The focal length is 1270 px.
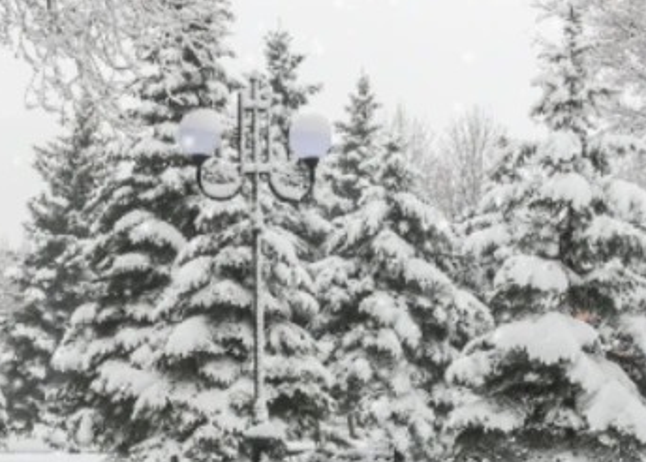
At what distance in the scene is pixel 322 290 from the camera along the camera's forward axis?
33702mm

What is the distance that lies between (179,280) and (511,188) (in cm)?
705

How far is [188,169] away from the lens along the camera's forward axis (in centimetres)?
2694

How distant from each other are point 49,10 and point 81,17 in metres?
0.49

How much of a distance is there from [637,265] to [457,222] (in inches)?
897

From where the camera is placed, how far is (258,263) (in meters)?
14.9

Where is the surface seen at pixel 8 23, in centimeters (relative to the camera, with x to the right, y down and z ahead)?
(-298, -196, 1208)

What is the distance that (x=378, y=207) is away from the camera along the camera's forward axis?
109 ft

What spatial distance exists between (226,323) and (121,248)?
15.3 feet

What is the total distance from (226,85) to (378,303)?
8134 mm

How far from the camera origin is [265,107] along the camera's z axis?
50.4 ft

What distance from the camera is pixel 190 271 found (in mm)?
24418

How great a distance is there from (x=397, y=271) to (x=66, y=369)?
8702 millimetres

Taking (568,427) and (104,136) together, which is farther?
(568,427)

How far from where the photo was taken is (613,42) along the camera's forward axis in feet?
70.9

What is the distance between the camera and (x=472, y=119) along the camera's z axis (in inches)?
2414

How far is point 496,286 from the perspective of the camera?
2241cm

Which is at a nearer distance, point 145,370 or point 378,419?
point 145,370

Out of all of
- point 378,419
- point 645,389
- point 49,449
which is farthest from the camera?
point 49,449

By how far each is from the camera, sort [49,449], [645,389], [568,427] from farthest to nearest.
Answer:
1. [49,449]
2. [645,389]
3. [568,427]

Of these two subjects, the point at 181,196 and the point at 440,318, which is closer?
the point at 181,196

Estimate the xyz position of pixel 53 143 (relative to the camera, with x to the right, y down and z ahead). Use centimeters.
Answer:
(-1065, -346, 5053)

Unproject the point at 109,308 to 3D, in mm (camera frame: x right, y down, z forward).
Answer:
(-4704, 1717, 28278)
